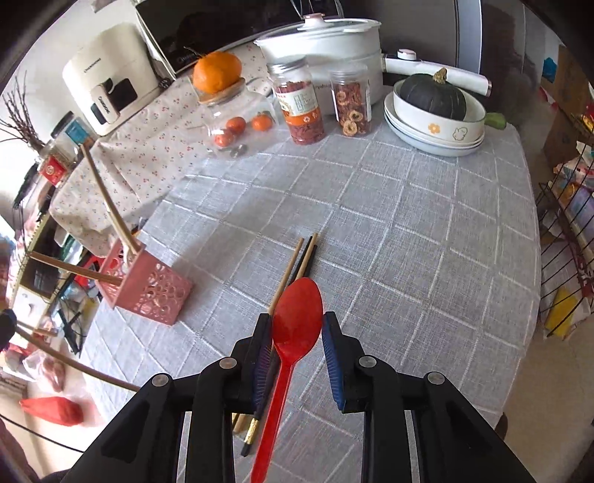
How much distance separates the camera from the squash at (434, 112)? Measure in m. approximately 0.209 m
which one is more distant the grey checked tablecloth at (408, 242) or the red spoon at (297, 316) the grey checked tablecloth
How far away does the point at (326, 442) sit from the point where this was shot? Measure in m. approximately 0.167 m
